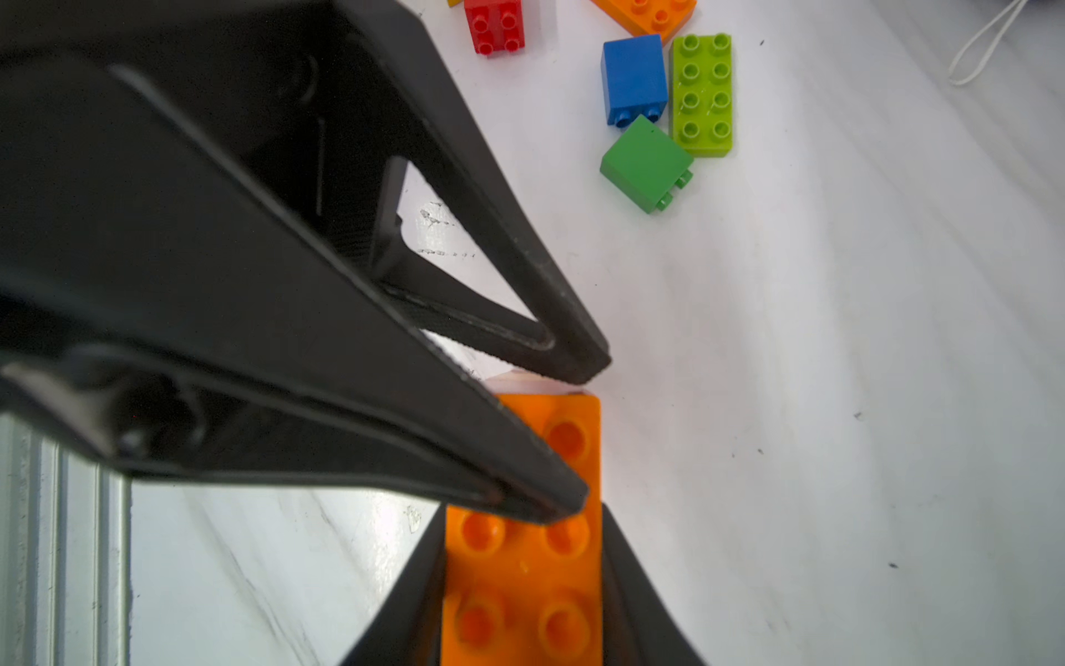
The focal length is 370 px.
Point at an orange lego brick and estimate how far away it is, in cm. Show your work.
Pixel: (523, 588)
Edges: (446, 530), (601, 530)
Size in the image = 601 − 446 = 155 px
Real size ≈ 2.9 cm
Depth = focal length × real size / size in the image = 370 × 2.9 / 155 = 6.9 cm
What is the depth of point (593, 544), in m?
0.069
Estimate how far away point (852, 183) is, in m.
0.203
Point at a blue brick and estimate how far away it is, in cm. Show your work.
Pixel: (634, 65)
Edges: (628, 39), (638, 114)
Size in the image = √((638 − 628)² + (114 − 39)²) = 76 px
Real size ≈ 4.0 cm
Depth = focal length × real size / size in the image = 370 × 4.0 / 76 = 19.5 cm
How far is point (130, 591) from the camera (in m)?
0.224
